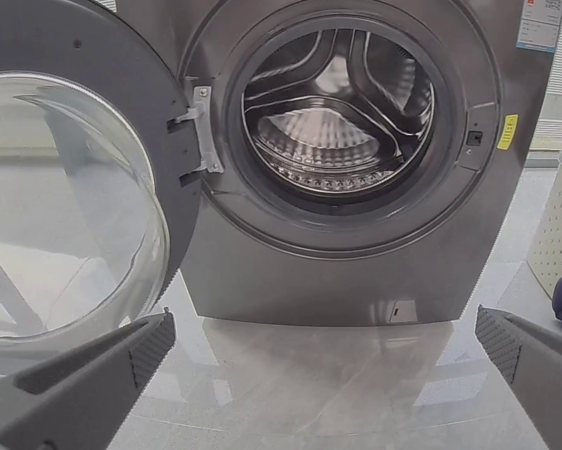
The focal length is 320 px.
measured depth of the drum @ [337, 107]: 66.1 centimeters.
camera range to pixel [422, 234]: 50.7 centimeters.
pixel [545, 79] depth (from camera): 31.3 centimeters.
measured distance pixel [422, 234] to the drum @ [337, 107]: 33.7 centimeters.
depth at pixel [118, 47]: 27.4 centimeters.
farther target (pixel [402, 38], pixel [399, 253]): Pixel [399, 253].
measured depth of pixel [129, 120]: 32.2 centimeters.
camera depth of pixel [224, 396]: 61.1 centimeters.
